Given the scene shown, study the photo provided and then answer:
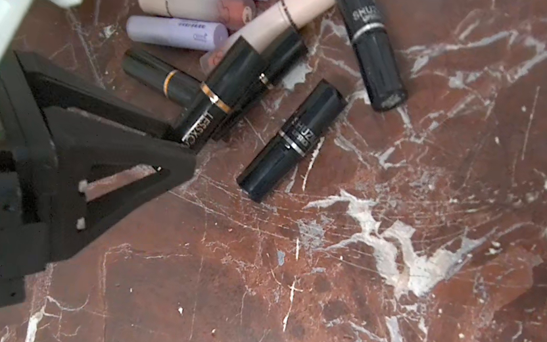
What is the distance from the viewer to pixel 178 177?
0.236 m

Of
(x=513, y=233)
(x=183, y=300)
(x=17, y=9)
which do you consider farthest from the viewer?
(x=183, y=300)

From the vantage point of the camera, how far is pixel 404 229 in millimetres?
237

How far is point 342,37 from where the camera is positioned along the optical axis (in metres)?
0.284

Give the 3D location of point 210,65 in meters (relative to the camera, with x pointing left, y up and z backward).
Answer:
(0.041, 0.061, -0.303)

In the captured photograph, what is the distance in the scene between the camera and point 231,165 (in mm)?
296

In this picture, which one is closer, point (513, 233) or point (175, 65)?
point (513, 233)

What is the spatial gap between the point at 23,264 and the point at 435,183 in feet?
0.647

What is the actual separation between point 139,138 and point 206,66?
114 mm

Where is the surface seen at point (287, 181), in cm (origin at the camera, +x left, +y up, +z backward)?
(-0.9, -0.7, -27.5)

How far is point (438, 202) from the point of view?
23.3 cm

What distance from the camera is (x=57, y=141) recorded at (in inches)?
6.85

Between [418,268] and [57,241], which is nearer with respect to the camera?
[57,241]

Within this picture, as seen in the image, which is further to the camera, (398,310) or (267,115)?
(267,115)

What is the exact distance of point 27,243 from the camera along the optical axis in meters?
0.172

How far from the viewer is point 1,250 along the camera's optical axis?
0.540ft

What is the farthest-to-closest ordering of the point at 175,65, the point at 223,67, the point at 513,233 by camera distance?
1. the point at 175,65
2. the point at 223,67
3. the point at 513,233

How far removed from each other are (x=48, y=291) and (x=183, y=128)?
0.610 feet

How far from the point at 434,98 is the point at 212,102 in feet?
0.399

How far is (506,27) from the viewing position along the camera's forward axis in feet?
0.794

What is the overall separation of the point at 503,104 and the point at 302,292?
14.2cm

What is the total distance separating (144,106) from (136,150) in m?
0.146

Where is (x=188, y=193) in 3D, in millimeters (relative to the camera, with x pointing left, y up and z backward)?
(58, -16, -305)
